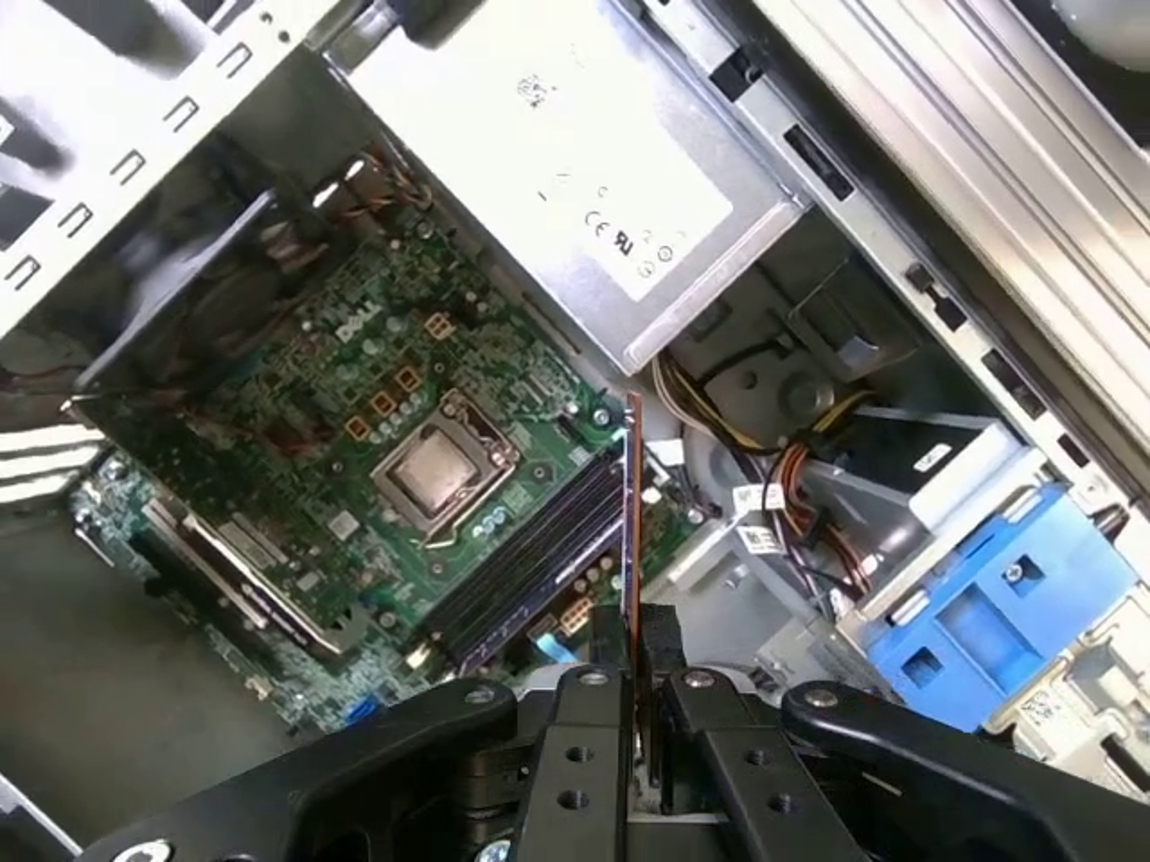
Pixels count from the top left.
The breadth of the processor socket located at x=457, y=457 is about 6.6 centimeters.
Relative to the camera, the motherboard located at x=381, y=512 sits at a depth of 37.4 centimeters.
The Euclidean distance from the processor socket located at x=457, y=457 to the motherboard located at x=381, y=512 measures 5.1 centimeters.
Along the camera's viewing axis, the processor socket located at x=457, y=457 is 36.7 centimeters out.
